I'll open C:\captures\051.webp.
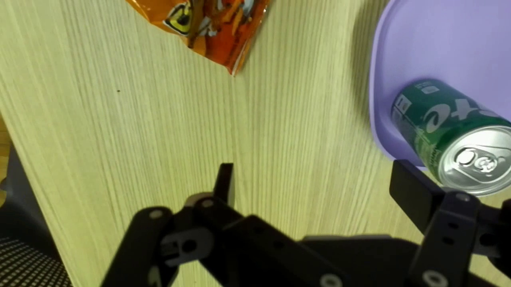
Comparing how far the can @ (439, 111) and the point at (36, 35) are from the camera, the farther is the point at (36, 35).
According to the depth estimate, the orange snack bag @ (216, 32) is 0.229 meters from the camera.
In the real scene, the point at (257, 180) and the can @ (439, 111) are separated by 0.193 meters, point to point.
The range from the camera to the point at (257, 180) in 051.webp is 0.334 meters.
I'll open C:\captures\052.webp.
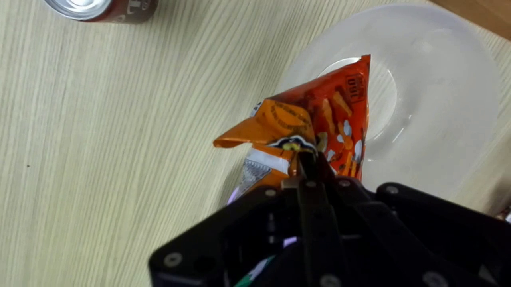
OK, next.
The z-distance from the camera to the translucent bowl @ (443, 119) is 0.320 meters.
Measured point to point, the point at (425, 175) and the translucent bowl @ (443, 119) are 0.067 meters apart.
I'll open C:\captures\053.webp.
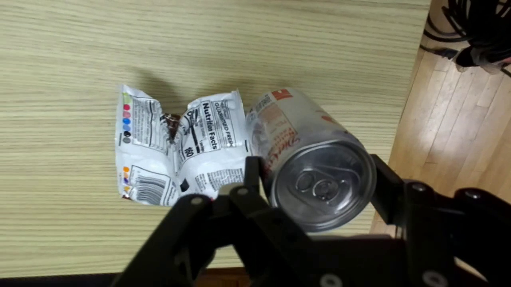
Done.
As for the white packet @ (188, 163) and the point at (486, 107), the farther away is the point at (486, 107).
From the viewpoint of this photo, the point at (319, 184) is 0.145 meters away.
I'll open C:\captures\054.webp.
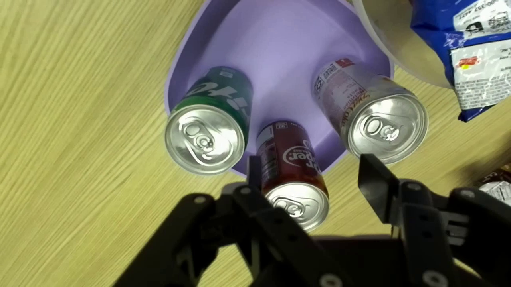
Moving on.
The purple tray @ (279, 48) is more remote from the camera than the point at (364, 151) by 0.070 meters.
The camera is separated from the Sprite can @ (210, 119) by 0.188 meters.
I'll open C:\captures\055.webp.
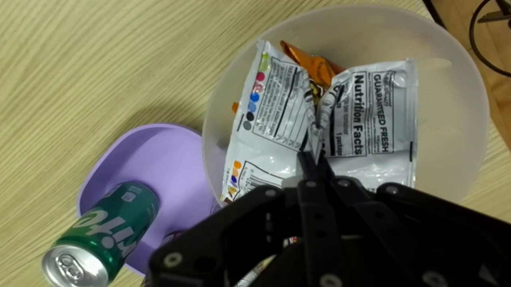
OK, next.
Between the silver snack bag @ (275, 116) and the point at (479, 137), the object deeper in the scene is the point at (479, 137).
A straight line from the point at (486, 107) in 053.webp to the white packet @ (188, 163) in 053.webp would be 1.295 meters long.
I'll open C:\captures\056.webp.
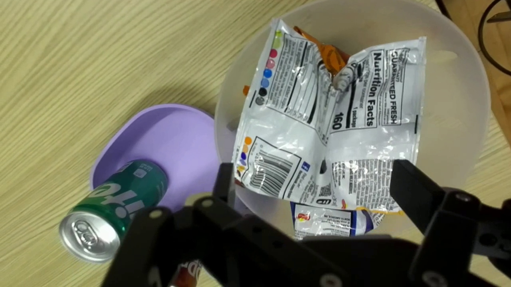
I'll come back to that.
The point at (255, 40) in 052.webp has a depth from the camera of 0.309 meters.
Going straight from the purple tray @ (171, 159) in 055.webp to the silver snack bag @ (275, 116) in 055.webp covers 0.176 meters.
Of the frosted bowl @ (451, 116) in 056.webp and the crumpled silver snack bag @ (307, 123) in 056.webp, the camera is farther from the frosted bowl.
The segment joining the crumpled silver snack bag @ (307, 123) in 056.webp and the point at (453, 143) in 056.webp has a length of 0.137 meters.
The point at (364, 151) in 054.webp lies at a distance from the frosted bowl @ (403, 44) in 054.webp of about 0.106 meters.
